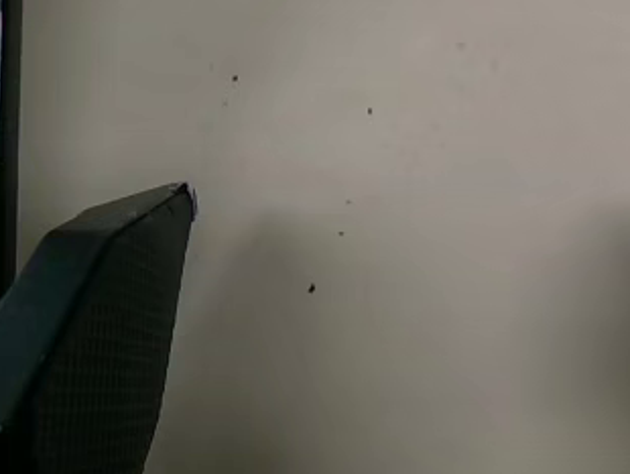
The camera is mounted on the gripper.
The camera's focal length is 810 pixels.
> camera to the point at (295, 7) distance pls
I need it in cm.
13.3 cm.
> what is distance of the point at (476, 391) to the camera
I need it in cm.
11.5 cm.
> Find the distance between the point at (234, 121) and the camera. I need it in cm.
12.8 cm.
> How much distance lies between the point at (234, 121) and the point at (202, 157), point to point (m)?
0.008 m.
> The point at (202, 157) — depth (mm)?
127 mm.
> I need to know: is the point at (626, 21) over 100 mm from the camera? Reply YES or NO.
YES.
